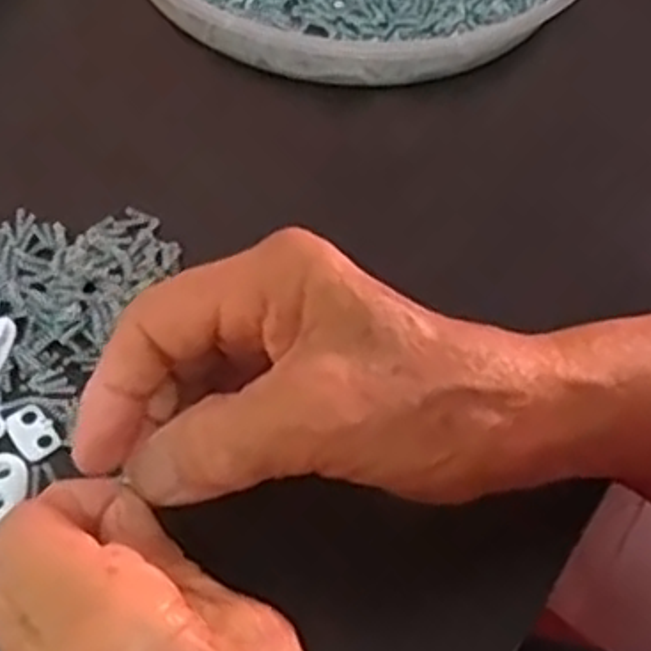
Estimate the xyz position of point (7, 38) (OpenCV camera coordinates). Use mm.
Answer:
(-136, -123, 430)

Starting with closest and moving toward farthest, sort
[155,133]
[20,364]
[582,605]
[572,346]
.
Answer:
[572,346] < [20,364] < [155,133] < [582,605]

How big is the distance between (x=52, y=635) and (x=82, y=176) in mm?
211

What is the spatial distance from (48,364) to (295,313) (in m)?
0.12

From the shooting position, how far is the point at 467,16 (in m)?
0.43

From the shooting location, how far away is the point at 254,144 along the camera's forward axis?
407 mm

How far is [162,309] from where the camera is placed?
26.6cm

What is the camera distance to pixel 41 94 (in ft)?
1.36

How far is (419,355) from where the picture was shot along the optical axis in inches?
9.98

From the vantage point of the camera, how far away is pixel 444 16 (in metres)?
0.43

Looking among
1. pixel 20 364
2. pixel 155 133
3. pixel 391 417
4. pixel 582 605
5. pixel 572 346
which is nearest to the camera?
pixel 391 417

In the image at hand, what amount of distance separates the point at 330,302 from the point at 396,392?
2.8 centimetres

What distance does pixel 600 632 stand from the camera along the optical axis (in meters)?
1.09

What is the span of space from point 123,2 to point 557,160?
19.9 cm

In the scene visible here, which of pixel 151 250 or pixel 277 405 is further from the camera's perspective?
pixel 151 250

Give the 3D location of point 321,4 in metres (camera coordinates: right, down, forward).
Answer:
(-0.001, -0.138, 0.433)

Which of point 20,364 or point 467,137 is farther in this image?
point 467,137

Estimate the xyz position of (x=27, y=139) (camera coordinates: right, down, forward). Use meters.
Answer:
(-0.116, -0.073, 0.394)

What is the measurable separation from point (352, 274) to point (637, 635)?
3.128ft

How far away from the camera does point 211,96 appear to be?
1.362 ft

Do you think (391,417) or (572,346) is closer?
(391,417)

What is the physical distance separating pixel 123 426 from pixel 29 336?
0.263 ft

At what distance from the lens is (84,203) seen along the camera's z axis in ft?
1.25
